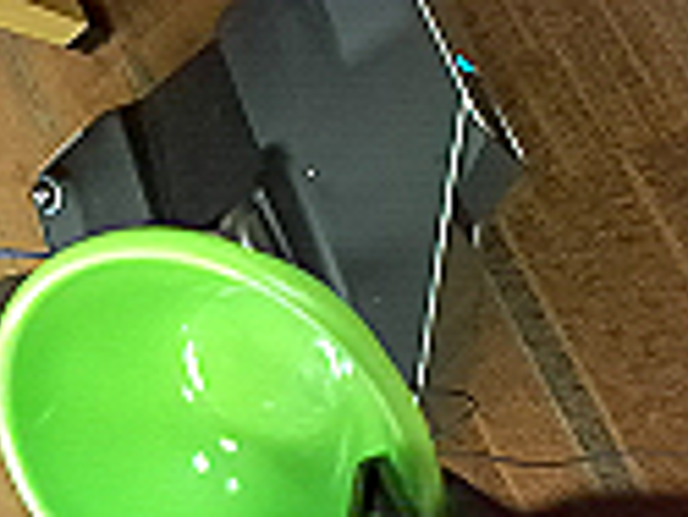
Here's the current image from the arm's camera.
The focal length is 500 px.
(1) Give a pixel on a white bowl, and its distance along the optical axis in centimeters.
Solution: white bowl not found
(2) Locate the wooden floor and estimate the distance from the camera (centimeters).
Solution: [635, 233], 69.9cm
(3) Find the green bowl and give the pixel.
Solution: [195, 387]
(4) From this vantage point, how far off is the spot at pixel [200, 63]? I need it in centimeters.
Solution: 65.5
